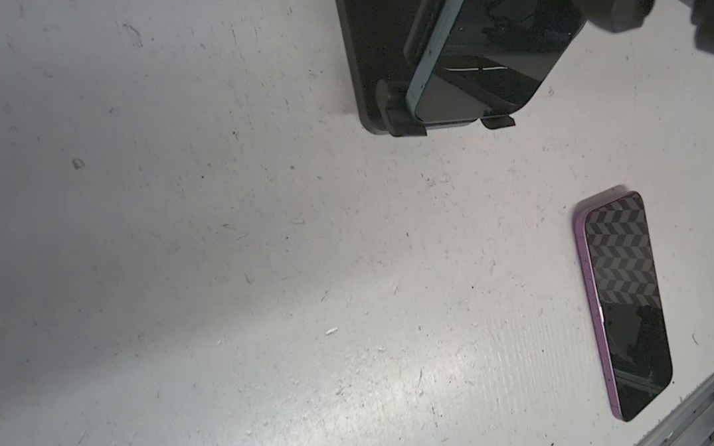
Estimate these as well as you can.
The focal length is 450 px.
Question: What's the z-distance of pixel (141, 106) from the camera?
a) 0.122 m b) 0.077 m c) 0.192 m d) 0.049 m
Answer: c)

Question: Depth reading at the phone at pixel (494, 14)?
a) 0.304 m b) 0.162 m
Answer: b)

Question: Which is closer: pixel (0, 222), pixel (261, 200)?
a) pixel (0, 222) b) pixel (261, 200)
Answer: a)

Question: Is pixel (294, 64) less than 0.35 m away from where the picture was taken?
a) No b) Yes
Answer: b)

